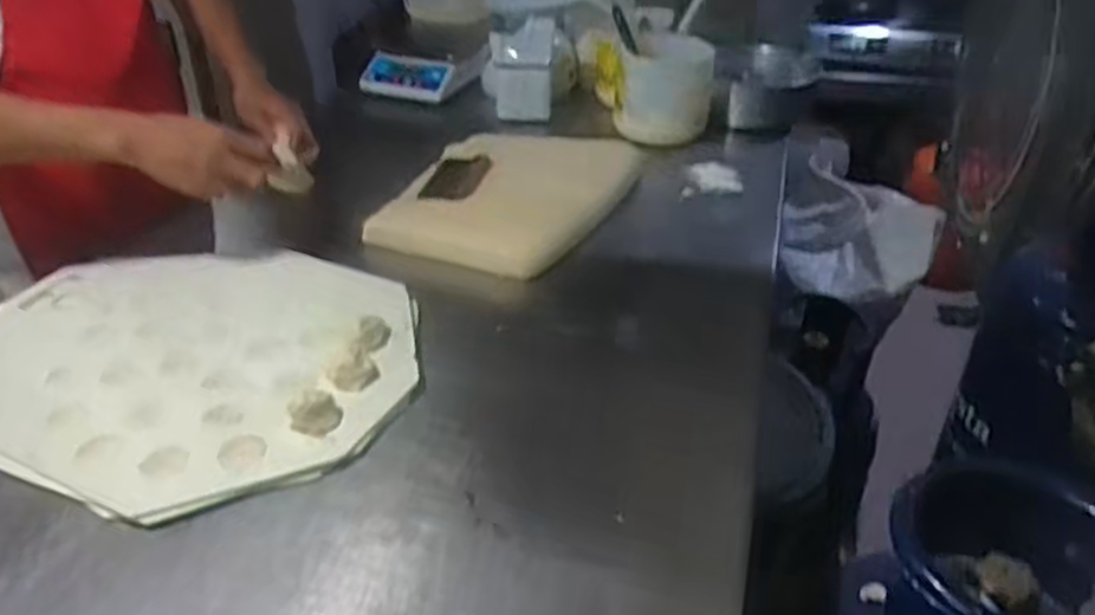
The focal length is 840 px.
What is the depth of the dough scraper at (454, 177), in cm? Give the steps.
Opposite edges: (417, 198), (490, 159)
Physical size ≈ 11.8 cm
Size in pixels = √((490 - 417)² + (198 - 159)²) = 83 px
Distance = focal length · physical size / size in pixels = 840 · 11.8 / 83 = 119.4 cm
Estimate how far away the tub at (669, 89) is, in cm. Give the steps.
Opposite edges: (663, 32), (663, 146)
Physical size ≈ 19.1 cm
Size in pixels = 146 - 32 = 114 px
Distance = focal length · physical size / size in pixels = 840 · 19.1 / 114 = 140.7 cm
